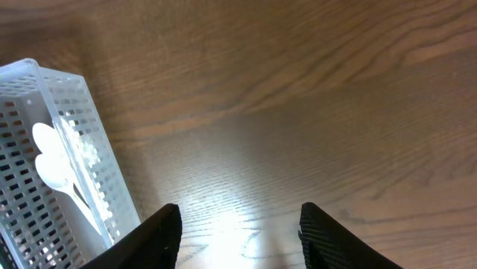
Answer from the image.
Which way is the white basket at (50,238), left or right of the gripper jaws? Easy: left.
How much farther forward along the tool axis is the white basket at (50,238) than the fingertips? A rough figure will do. 17 centimeters from the fingertips.
